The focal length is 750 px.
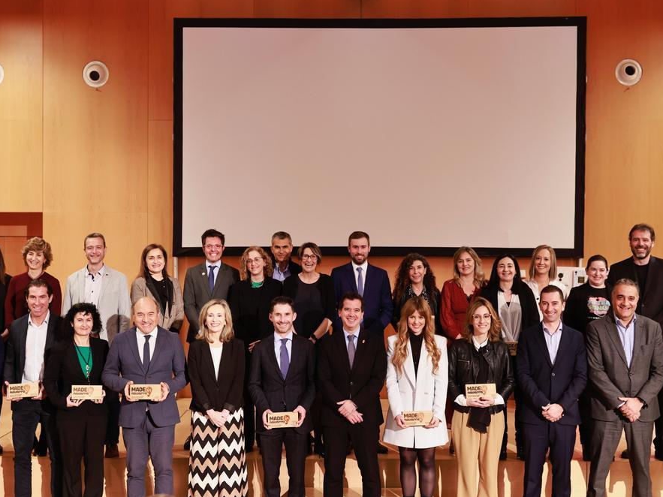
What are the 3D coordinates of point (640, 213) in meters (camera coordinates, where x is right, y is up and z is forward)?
(2.82, 0.32, 6.86)

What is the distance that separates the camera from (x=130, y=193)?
693 cm

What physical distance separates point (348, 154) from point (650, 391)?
139 inches

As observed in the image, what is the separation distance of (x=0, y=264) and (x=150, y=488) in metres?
1.83

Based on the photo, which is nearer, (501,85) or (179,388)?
(179,388)

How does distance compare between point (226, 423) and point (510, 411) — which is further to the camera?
point (510, 411)

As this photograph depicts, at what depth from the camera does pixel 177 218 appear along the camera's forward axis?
682cm

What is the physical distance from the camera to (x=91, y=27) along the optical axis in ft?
22.8

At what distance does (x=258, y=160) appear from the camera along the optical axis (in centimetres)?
686

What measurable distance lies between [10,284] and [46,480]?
1.32 metres

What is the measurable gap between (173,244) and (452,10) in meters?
3.37

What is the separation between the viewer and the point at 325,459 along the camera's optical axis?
4460 mm

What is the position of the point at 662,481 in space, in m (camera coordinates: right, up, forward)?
(2.14, -1.51, 4.85)

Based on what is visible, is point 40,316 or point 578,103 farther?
point 578,103

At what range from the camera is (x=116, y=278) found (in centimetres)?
506

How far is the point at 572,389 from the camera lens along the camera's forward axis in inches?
168

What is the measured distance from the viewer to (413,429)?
4322 mm

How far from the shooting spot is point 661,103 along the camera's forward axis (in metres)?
6.86

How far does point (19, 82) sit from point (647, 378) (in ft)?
19.3

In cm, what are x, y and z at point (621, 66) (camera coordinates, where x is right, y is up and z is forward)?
(266, 167, 687)

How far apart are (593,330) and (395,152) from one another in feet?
9.77
